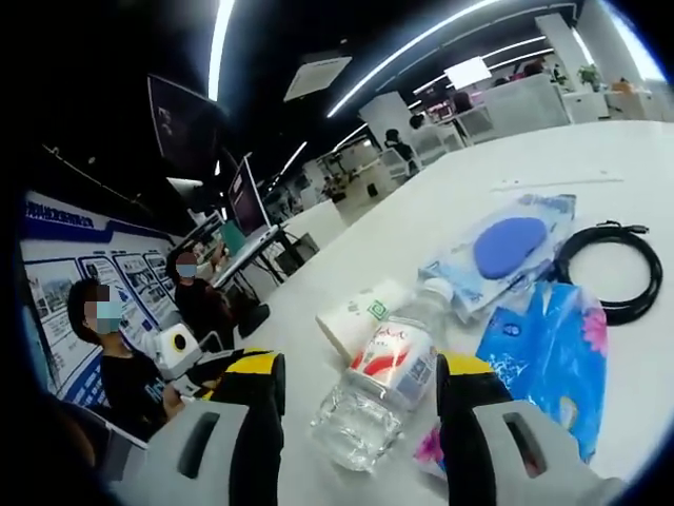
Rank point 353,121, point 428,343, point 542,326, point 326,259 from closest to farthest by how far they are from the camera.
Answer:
point 542,326, point 428,343, point 326,259, point 353,121

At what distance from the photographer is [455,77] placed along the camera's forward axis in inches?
87.50

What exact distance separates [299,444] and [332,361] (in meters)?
0.116

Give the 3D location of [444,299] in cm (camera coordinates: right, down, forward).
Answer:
(7.9, 4.0, 19.1)

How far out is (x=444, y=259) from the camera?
0.257 meters

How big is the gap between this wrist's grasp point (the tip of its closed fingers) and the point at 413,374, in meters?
0.036

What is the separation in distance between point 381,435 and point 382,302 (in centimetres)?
12.1

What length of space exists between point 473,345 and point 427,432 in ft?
0.280

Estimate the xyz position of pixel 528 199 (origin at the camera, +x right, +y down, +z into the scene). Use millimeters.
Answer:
(251, -84, 253)

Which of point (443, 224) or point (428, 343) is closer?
point (428, 343)

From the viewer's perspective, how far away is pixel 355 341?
0.589ft

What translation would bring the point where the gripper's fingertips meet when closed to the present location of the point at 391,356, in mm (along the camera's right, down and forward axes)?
(11, 14, 14)

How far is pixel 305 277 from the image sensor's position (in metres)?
0.574

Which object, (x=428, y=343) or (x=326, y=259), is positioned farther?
(x=326, y=259)

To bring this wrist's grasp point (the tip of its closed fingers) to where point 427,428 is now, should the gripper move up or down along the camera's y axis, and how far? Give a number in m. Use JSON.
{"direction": "down", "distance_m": 0.074}

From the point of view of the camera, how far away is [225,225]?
52.14 inches

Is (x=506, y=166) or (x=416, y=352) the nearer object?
(x=416, y=352)

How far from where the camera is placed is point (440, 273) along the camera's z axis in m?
0.238

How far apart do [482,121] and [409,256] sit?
7.690 ft

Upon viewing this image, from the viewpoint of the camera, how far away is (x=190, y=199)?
3.589 feet

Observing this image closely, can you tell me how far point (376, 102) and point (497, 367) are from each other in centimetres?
551.9

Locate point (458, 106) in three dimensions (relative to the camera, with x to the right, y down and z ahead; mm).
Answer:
(1166, -1749, 1987)

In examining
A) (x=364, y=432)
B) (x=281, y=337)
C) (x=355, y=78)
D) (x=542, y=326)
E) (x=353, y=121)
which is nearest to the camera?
(x=542, y=326)

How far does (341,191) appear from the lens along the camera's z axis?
198.12 inches

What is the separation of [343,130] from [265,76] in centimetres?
267.9

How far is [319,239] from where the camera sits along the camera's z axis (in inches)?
78.99

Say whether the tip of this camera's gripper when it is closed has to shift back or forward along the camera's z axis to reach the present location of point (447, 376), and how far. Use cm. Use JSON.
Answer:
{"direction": "back", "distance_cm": 4.6}
